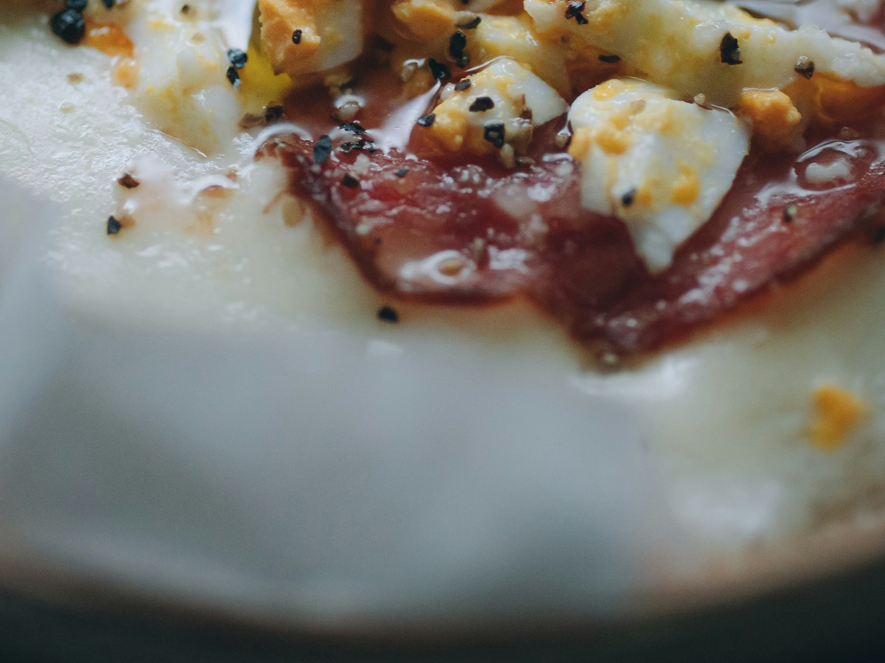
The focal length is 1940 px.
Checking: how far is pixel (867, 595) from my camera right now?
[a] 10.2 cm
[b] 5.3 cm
a
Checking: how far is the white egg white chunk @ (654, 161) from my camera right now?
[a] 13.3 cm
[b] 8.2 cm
a
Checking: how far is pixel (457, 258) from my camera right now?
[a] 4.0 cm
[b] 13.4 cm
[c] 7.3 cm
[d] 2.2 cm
b
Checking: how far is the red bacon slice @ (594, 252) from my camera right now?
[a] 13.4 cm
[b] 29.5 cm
a
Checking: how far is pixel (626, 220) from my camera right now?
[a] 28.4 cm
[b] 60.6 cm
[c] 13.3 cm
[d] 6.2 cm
c
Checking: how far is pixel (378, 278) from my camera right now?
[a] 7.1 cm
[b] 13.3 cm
b
